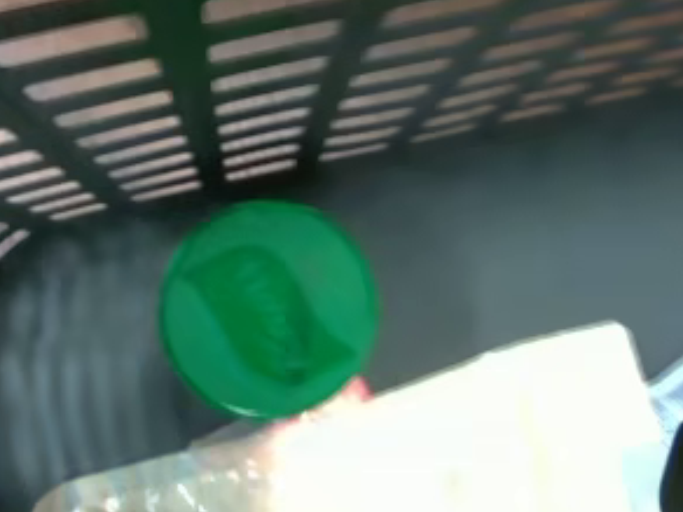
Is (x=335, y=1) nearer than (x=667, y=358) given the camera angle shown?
Yes

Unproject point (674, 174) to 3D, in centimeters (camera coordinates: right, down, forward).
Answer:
(14.1, -3.5, 33.0)

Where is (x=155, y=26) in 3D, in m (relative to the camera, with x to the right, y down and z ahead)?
(-0.032, -0.039, 0.125)

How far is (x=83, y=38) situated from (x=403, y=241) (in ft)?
0.68

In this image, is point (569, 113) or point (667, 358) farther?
point (667, 358)

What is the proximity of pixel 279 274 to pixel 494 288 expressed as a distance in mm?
125

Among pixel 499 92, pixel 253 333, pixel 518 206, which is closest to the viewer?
pixel 253 333

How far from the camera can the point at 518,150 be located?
32.0 cm

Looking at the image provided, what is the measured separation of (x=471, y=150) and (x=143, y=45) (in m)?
0.20

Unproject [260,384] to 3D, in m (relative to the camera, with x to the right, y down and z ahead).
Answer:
(-0.024, 0.037, 0.224)

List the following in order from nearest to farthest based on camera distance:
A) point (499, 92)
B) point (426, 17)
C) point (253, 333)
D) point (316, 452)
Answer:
point (426, 17) < point (253, 333) < point (499, 92) < point (316, 452)

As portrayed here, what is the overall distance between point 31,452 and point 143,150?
14.9cm

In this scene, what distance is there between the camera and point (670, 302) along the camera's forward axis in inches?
13.00

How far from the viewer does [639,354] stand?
0.33 metres

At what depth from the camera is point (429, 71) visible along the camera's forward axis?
198 mm

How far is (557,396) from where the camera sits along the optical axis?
29.1cm

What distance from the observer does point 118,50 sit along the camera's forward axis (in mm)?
132

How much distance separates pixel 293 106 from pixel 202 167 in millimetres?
61

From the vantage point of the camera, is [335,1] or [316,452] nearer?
[335,1]

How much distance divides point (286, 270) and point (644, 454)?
160mm

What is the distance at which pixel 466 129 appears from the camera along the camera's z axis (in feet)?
0.96

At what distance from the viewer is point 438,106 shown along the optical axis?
0.797 ft

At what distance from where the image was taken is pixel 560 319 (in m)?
0.32
